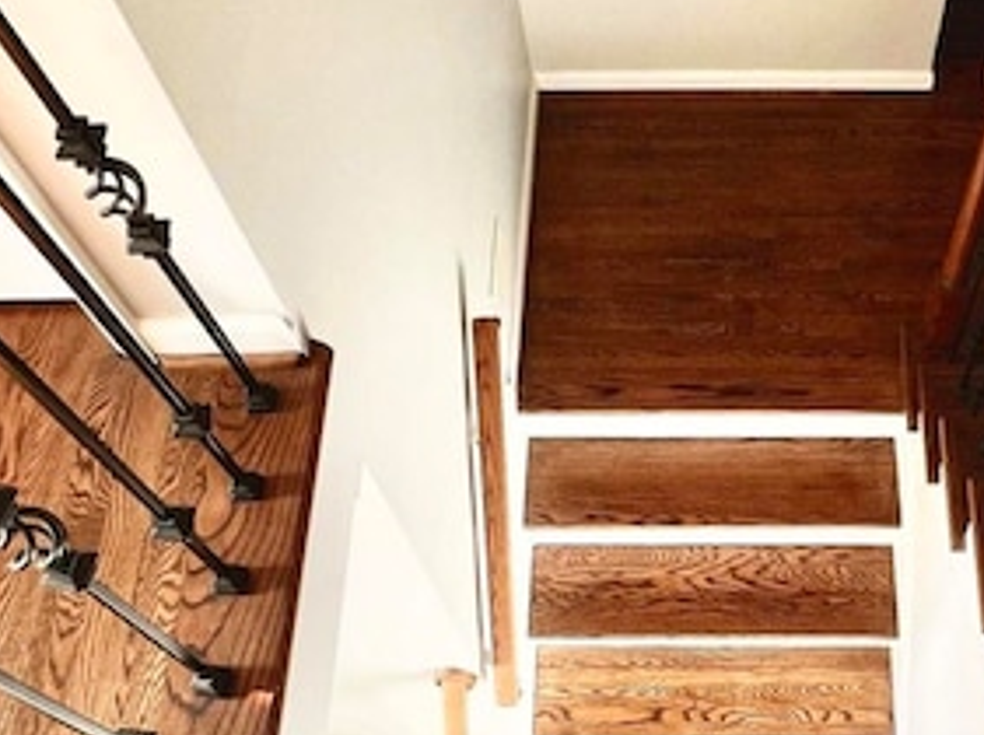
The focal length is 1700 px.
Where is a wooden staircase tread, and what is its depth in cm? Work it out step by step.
Location: (712, 481)
Edge pixels: (527, 481), (898, 484)
Apparent span = √((898 − 527)² + (484 − 481)²) = 371 px
Physical span ≈ 82.7 cm
Distance = focal length × physical span ÷ apparent span = 1700 × 82.7 ÷ 371 = 378.9 cm
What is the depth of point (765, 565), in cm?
384.0
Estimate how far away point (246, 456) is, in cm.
209.7
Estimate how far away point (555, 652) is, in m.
3.954
